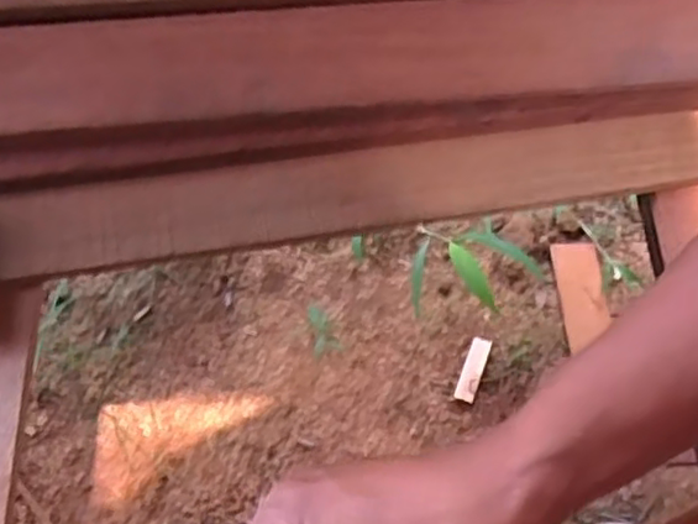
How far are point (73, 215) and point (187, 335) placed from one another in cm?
79.8

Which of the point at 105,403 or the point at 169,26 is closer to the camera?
the point at 169,26

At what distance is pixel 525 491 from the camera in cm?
29.2

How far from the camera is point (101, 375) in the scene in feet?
4.23

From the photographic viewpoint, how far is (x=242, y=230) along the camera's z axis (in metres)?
0.54

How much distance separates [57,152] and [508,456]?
377mm

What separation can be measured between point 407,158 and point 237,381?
2.620 ft

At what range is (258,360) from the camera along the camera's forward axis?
131.3cm

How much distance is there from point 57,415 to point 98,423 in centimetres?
6.6

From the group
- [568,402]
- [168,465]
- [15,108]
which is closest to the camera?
[568,402]

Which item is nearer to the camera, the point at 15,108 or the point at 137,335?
the point at 15,108

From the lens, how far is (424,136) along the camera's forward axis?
561 mm

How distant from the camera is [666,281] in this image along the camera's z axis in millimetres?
316

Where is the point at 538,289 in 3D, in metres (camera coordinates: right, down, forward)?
(0.318, 0.047, 1.337)

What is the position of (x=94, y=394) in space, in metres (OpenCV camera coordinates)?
(-0.402, 0.210, 1.274)

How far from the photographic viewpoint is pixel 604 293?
133.8 cm

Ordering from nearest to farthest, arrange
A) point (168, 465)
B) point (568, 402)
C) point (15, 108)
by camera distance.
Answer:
point (568, 402), point (15, 108), point (168, 465)

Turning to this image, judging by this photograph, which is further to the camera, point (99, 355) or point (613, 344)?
point (99, 355)

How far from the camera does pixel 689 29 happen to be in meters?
0.55

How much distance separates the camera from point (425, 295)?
136.8 centimetres

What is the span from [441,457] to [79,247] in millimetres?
328

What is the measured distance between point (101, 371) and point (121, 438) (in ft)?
0.38

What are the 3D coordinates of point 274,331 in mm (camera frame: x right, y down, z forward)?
(-124, 116, 1336)
